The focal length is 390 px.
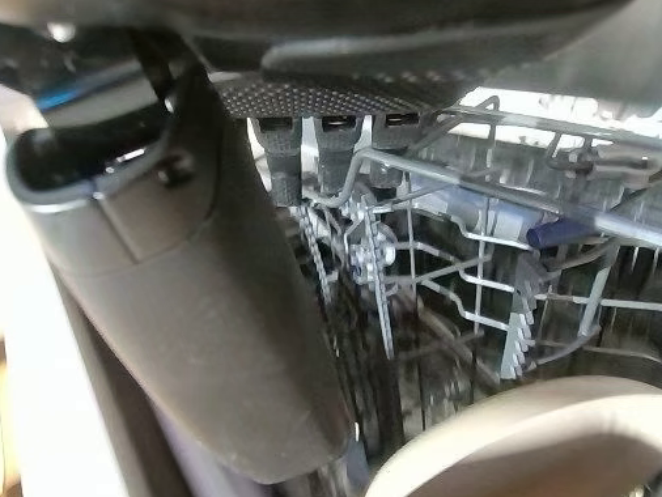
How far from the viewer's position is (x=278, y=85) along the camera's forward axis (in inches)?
2.58

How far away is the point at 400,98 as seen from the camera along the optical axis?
0.246 feet

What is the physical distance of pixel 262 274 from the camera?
0.063 metres

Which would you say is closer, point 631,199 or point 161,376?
point 161,376

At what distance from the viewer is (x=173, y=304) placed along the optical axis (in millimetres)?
56

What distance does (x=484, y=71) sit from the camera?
0.065 meters

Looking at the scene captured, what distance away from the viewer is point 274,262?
0.065 m

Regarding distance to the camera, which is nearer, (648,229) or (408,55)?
(408,55)

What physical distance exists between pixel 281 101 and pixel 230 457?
73 mm

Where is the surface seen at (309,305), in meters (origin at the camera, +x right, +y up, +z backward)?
(-0.004, -0.011, -0.074)

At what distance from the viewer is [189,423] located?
0.242ft

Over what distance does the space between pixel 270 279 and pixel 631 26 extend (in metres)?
0.170

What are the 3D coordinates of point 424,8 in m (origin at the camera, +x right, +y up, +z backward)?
(0.011, 0.029, -0.051)

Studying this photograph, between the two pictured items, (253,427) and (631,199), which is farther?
(631,199)

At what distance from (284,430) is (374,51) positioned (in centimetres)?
6.8

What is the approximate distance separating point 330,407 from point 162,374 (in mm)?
35

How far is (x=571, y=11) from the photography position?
0.178 feet
